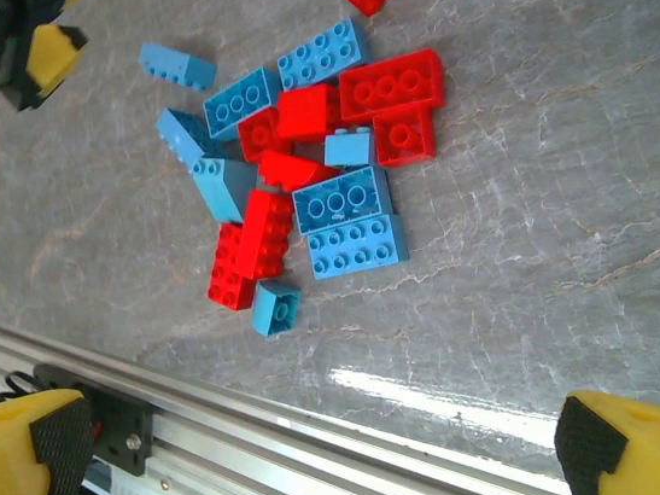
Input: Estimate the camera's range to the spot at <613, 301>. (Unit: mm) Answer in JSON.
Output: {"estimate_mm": 254}
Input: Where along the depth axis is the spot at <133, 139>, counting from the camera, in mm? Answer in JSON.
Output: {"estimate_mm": 455}
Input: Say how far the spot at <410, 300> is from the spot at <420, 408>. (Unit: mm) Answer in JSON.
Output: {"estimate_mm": 71}
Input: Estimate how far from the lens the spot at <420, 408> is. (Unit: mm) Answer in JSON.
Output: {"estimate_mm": 311}
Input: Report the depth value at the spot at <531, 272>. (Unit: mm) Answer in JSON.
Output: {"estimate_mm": 275}
